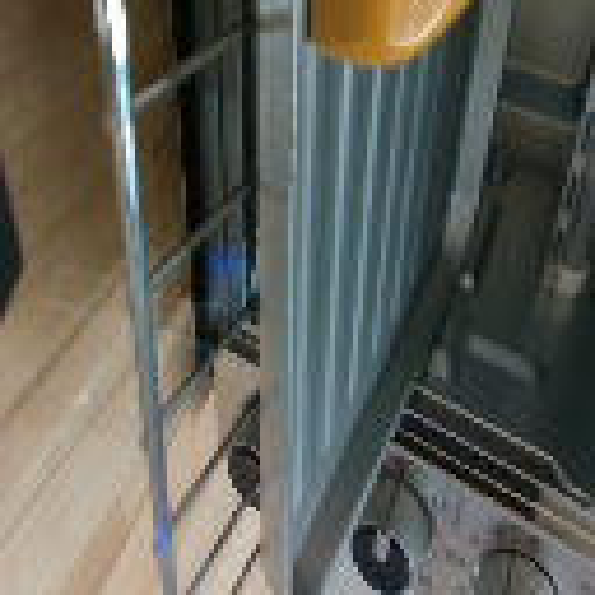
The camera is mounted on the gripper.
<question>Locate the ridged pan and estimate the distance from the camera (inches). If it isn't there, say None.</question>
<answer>(374, 257), 8.0 inches</answer>
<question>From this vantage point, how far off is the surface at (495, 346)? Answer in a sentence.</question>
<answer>From the viewpoint of this photo, the surface at (495, 346) is 11.5 inches away.</answer>
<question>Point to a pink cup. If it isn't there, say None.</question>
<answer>None</answer>
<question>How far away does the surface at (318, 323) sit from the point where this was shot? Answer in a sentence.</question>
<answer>The camera is separated from the surface at (318, 323) by 6.6 inches.</answer>
